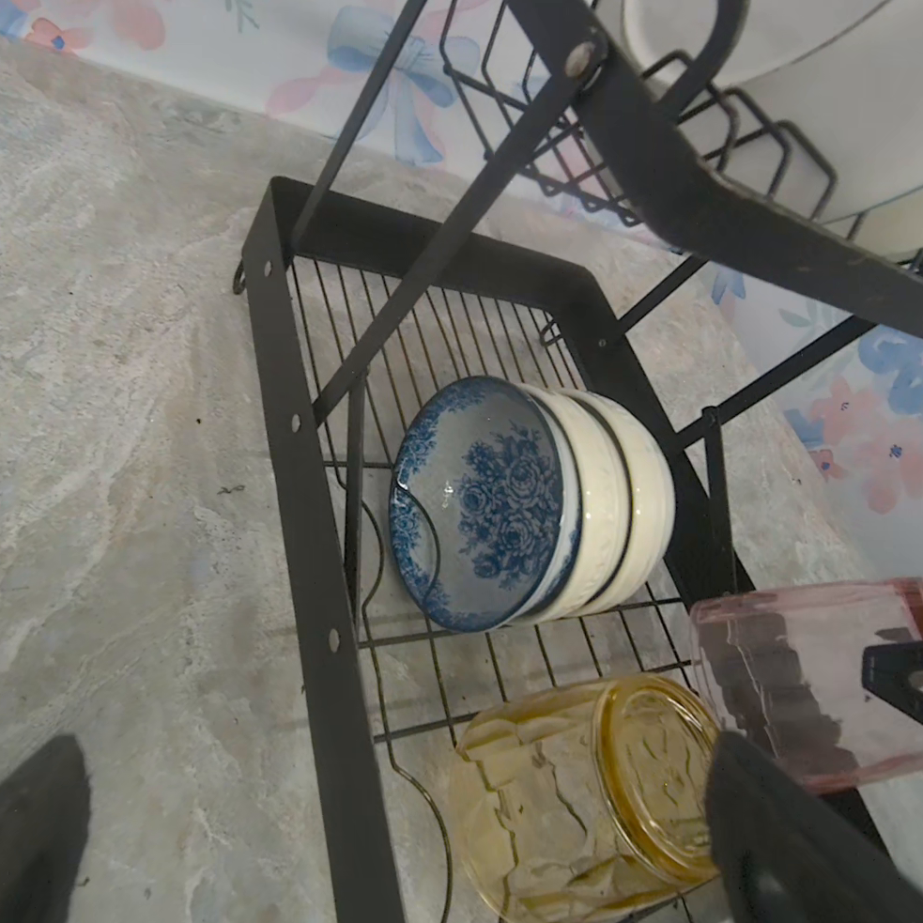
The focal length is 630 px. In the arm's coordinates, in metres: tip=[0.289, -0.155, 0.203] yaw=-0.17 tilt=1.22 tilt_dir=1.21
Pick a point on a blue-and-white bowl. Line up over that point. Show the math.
Blue-and-white bowl: pixel (476, 499)
Where the gripper would land: (138, 899)
Error right in the image: about 0.136 m
Error up in the image: about 0.171 m
Image right, in the arm's axes = (cos(yaw), sin(yaw)) = (cos(-0.17), sin(-0.17)) = (0.986, -0.169)
Image up, in the arm's axes = (-sin(yaw), cos(yaw)) = (0.169, 0.986)
Move = error right * image right + error up * image up = 0.136 * (0.986, -0.169) + 0.171 * (0.169, 0.986) = (0.163, 0.146) m
Target = tip + move = (0.289, -0.155) + (0.163, 0.146) = (0.452, -0.009) m
Distance to move = sqrt(0.163^2 + 0.146^2) = 0.219 m
Already lined up (within 0.02 m)? 0.219 >= 0.02, so no
